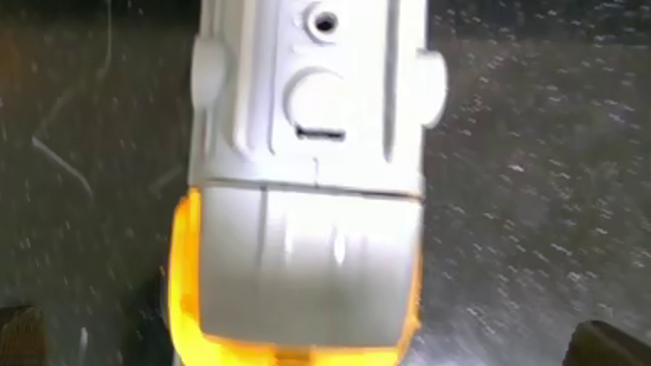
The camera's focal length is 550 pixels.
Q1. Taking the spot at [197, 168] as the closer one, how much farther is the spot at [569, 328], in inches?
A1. 2.8

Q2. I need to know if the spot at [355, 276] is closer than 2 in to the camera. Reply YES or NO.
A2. NO

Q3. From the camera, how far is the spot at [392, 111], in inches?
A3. 3.9

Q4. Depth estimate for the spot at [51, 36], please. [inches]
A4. 6.3

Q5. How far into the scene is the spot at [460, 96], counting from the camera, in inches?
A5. 7.0

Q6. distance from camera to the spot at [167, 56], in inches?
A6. 6.5

